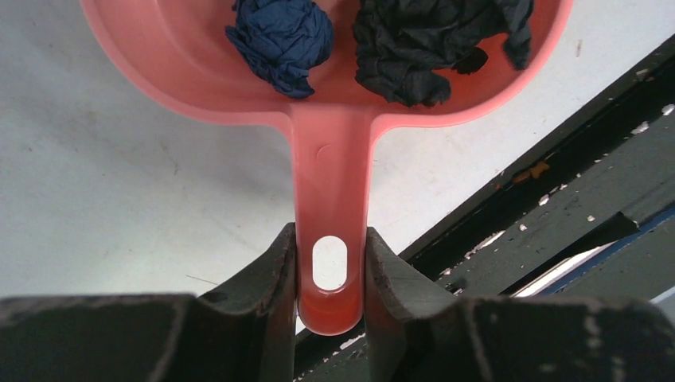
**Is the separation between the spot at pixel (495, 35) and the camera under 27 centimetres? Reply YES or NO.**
YES

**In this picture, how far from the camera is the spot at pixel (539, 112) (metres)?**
around 0.16 metres

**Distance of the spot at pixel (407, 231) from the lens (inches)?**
around 7 inches

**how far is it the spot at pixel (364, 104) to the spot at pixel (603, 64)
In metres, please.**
around 0.12 metres

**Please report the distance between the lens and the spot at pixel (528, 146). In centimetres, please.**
around 16 centimetres

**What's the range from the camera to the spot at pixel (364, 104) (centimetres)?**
around 11 centimetres

